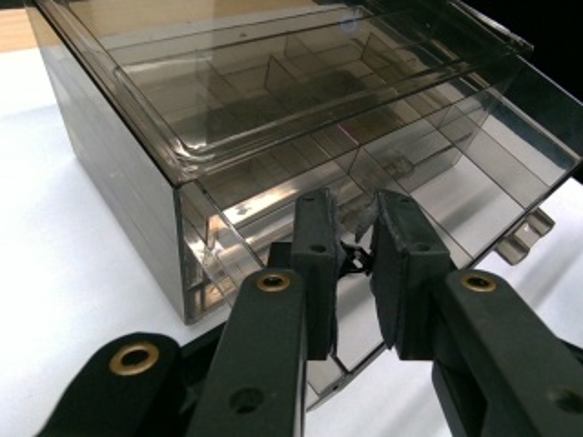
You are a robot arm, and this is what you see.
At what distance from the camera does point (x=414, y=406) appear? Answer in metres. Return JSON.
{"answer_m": 0.19}
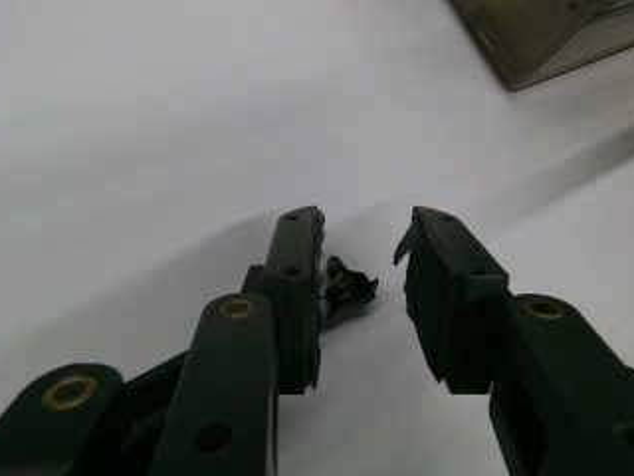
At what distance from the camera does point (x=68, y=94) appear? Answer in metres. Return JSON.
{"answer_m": 0.12}
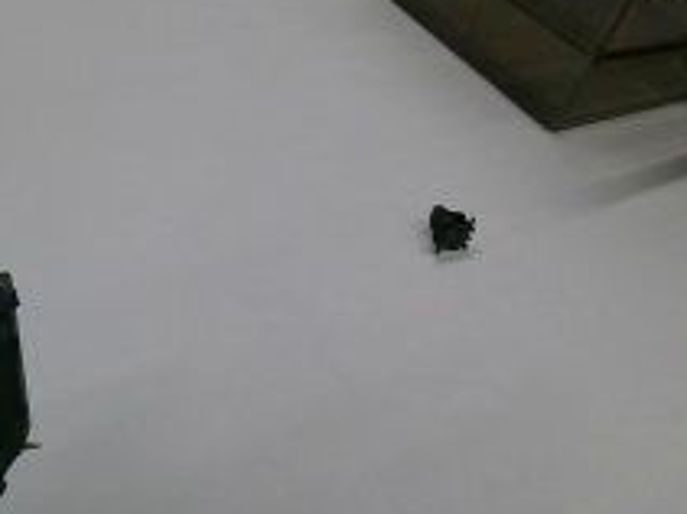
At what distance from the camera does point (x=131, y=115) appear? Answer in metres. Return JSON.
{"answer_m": 0.24}
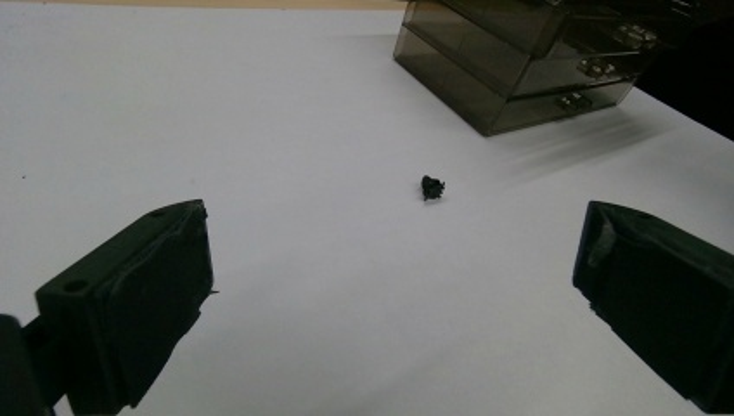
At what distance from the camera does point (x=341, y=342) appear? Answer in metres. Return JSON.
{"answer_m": 0.16}
